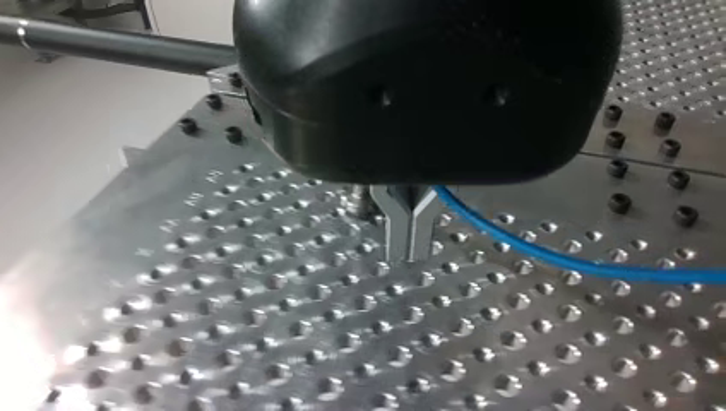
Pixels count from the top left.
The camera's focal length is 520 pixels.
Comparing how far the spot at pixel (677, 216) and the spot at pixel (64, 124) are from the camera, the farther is the spot at pixel (64, 124).
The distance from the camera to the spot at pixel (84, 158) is 58.4 inches.
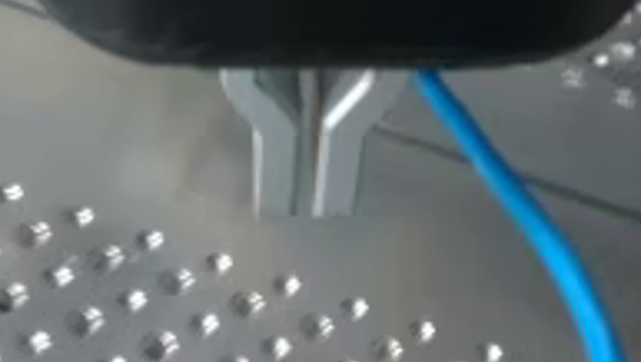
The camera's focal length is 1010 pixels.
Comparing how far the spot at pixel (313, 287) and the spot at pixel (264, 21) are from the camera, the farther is the spot at pixel (313, 287).
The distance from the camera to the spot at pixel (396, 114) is 13.1 inches.
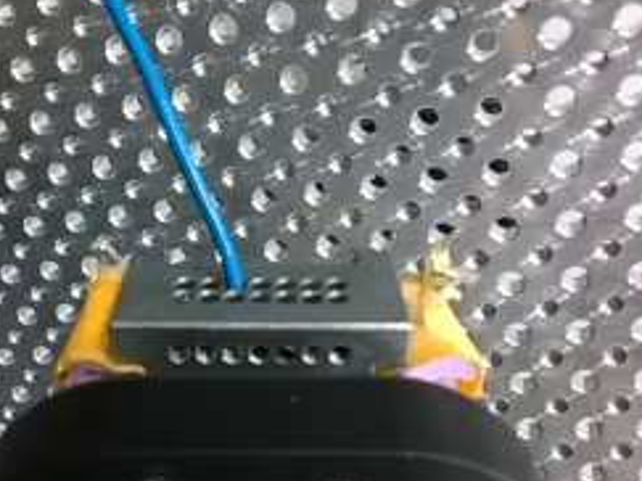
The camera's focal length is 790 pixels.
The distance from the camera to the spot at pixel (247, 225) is 11.5 inches.
